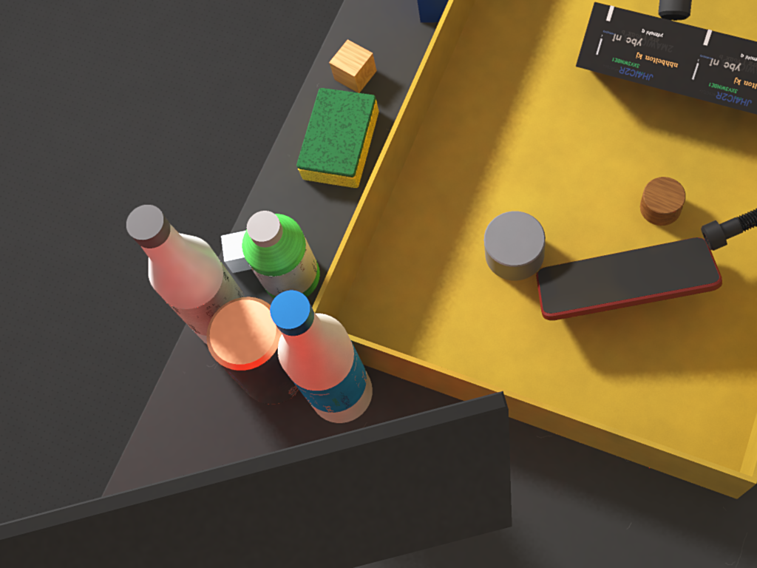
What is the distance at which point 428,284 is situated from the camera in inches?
38.17

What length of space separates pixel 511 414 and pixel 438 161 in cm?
27.5

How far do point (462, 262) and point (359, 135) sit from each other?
16.7cm

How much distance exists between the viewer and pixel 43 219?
2.039 metres

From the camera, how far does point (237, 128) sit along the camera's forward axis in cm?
205.9

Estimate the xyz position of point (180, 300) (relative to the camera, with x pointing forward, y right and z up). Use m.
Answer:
(0.850, -0.169, -0.014)

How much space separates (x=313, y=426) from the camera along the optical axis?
0.936m

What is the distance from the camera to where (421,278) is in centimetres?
97.3

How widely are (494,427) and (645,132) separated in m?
0.636

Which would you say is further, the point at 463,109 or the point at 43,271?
the point at 43,271

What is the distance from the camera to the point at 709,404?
0.893 metres

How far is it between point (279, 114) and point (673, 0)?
1.208m

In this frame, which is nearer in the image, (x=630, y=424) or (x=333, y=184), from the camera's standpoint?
(x=630, y=424)

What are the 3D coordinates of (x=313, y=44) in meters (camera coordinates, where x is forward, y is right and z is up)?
(2.110, -0.137, 0.507)

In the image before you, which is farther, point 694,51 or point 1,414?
point 1,414

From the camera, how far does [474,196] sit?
3.273ft

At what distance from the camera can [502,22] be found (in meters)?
1.068
